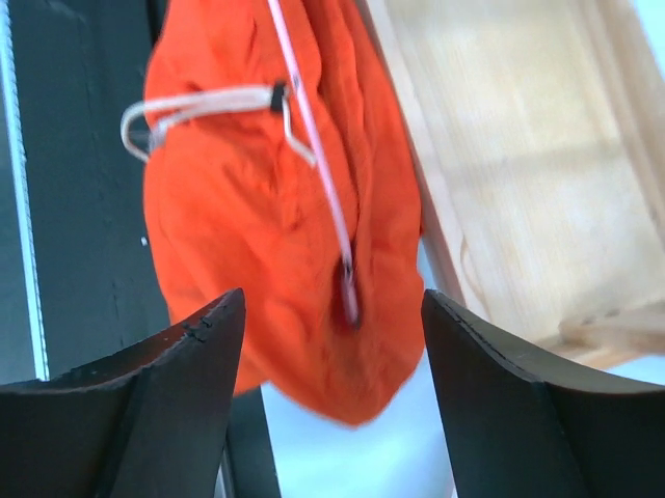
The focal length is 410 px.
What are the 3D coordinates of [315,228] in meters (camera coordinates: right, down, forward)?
(-0.014, -0.015, 0.267)

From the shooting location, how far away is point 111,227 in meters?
0.340

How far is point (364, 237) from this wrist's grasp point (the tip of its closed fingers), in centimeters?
12.8

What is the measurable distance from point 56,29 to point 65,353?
0.287 m

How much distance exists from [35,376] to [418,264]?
326 mm

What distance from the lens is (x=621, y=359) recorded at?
1.014ft

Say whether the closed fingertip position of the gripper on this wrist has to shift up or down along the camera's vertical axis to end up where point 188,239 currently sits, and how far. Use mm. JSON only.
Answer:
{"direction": "up", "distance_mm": 25}

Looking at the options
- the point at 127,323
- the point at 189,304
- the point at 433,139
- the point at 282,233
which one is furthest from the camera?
the point at 433,139

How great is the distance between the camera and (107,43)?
14.37 inches

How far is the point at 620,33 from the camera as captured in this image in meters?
0.367

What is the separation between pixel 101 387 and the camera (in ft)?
0.208

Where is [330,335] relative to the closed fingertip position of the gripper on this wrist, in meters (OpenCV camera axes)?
(-0.003, 0.038, 0.116)

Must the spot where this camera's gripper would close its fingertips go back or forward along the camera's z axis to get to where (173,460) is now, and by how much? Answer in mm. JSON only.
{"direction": "back", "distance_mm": 65}

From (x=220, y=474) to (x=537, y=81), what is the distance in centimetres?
45.6

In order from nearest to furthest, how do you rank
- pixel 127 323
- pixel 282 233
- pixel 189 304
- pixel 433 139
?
pixel 282 233 → pixel 189 304 → pixel 127 323 → pixel 433 139

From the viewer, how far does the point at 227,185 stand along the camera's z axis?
26.8 centimetres

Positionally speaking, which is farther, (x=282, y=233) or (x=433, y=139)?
(x=433, y=139)

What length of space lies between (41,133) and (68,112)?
29 millimetres

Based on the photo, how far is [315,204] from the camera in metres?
0.269

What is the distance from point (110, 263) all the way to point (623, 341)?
1.317 ft

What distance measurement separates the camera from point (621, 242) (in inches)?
14.70

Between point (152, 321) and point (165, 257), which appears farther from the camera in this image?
point (152, 321)

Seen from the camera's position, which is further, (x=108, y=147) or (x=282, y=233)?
(x=108, y=147)

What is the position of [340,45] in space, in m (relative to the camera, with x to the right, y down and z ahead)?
(0.002, -0.156, 0.305)

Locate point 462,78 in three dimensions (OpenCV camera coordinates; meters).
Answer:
(0.121, -0.166, 0.387)

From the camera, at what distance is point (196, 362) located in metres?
0.099

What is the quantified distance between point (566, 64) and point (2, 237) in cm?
53.6
